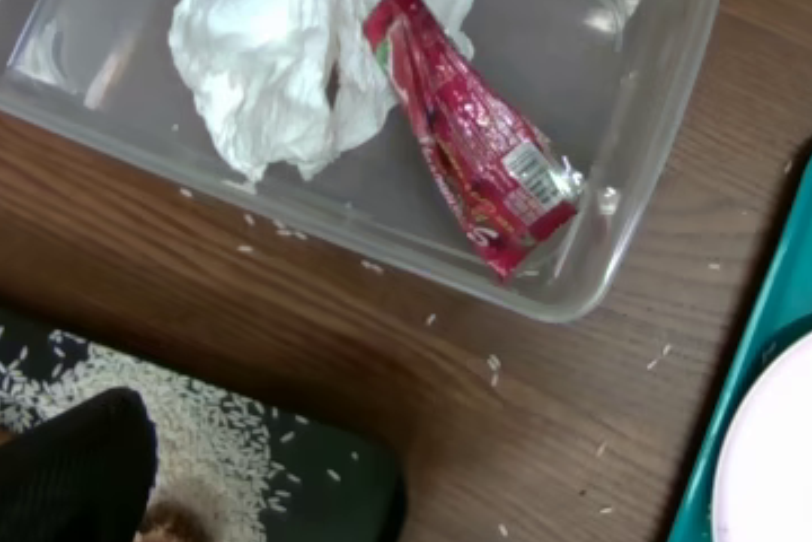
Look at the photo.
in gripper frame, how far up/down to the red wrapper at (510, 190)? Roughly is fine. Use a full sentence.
The gripper's vertical error to the red wrapper at (510, 190), expressed in its own frame, is 9 centimeters down.

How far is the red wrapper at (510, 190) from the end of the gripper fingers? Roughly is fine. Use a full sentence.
The gap between the jaw tips and the red wrapper at (510, 190) is about 25 centimeters.

